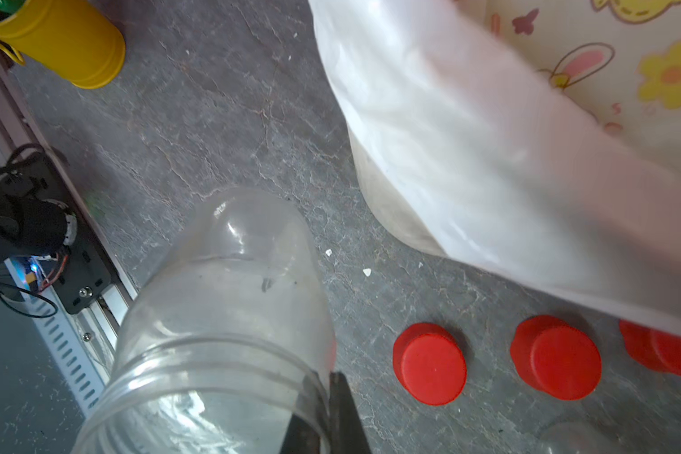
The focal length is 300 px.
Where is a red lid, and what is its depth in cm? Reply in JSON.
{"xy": [428, 354], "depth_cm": 30.2}
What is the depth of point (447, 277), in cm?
33.7
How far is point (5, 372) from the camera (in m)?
0.374
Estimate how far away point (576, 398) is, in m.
0.285
